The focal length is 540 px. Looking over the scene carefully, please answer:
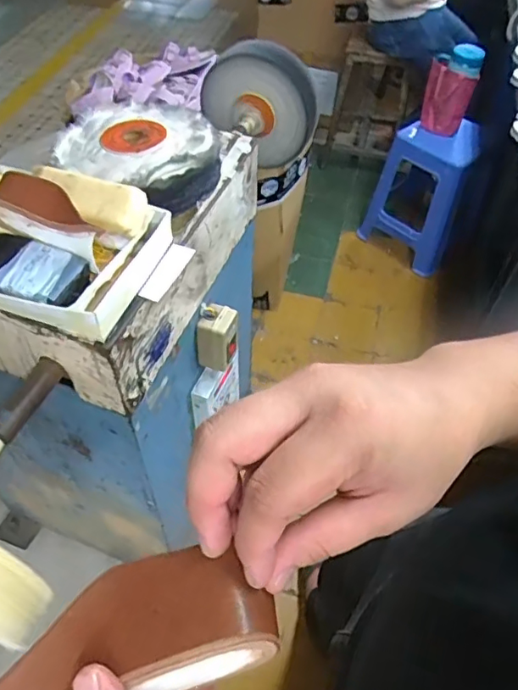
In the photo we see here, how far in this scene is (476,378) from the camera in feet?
0.980

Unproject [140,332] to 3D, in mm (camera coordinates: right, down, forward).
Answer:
(-143, -15, 653)

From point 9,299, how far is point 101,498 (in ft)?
1.923

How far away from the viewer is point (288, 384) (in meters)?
0.251

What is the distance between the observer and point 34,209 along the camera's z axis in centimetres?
59.8

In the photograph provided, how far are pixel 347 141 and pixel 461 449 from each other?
8.711ft

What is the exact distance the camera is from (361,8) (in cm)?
242.4

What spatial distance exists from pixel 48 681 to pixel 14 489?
1163 millimetres

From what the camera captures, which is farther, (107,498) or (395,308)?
(395,308)

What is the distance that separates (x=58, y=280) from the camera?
1.928ft

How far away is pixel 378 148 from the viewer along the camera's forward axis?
2675 millimetres

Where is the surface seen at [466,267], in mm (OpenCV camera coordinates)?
(558, -209, 1470)

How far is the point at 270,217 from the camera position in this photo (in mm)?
1662

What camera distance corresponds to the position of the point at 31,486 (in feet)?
3.920

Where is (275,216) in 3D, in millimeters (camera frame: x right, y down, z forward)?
(52, -394, 1666)

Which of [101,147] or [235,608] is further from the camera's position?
[101,147]

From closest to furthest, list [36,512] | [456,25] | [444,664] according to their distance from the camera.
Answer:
[444,664] < [36,512] < [456,25]

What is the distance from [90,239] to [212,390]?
0.437 meters

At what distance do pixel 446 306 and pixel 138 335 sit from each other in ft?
3.480

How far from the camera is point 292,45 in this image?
8.466ft

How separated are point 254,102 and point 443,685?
3.245 ft

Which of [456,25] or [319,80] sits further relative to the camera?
[319,80]

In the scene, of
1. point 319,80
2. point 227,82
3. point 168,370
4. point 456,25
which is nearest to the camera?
point 168,370
